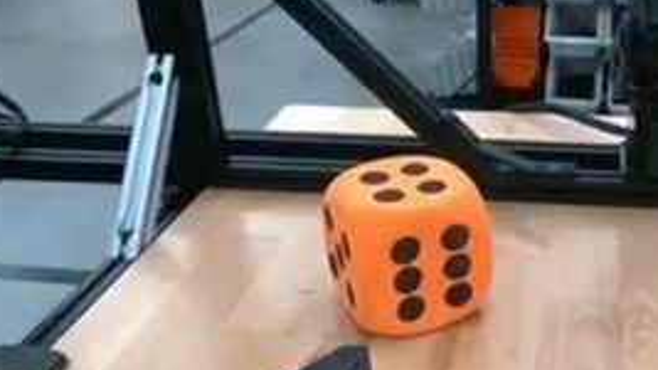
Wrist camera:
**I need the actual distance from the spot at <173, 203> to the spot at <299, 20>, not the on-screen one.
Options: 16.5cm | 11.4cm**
16.5cm

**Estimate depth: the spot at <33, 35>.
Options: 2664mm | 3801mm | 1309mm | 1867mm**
3801mm

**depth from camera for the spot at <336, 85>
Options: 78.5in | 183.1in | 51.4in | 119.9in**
119.9in

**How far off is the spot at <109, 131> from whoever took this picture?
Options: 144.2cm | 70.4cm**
70.4cm

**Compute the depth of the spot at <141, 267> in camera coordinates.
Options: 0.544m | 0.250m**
0.544m

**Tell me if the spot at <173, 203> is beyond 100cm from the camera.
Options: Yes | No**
No

